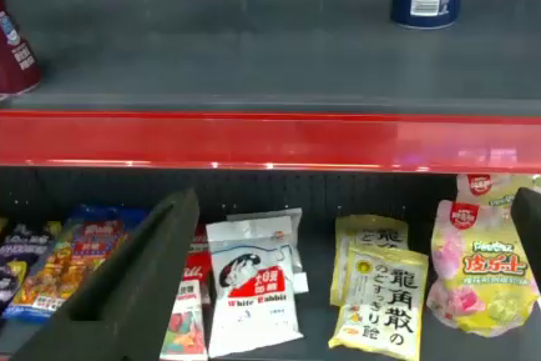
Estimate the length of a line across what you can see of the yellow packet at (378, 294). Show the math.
Actual size ≈ 12.6 cm
Edges: (344, 288), (423, 303)
Size in pixels = √((423 − 344)² + (303 − 288)²) = 80 px
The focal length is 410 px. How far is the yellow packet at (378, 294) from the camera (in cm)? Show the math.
Depth = focal length × actual size ÷ size in pixels = 410 × 12.6 ÷ 80 = 64.6 cm
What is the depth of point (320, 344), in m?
0.615
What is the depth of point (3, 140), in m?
0.287
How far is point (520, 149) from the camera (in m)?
0.283
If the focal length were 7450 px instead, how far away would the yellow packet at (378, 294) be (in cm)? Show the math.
Depth = focal length × actual size ÷ size in pixels = 7450 × 12.6 ÷ 80 = 1173.4 cm
